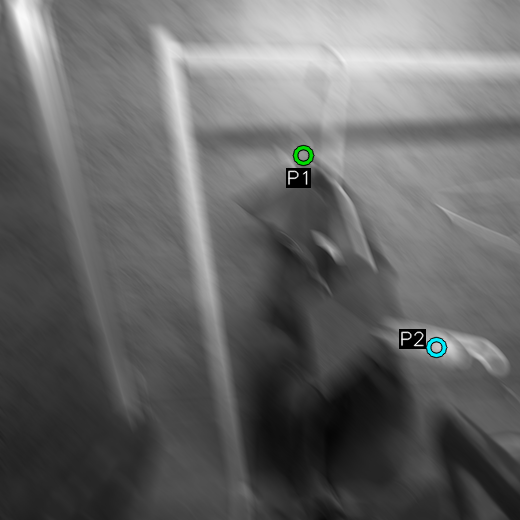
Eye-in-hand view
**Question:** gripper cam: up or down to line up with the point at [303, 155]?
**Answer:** Up

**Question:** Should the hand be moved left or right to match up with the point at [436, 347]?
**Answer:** Right

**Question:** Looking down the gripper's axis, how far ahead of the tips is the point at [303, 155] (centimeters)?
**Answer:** Approx. 43 centimetres

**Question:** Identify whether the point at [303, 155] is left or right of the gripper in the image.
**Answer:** Right

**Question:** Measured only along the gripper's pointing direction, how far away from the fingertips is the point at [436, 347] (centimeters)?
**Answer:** Approx. 7 centimetres

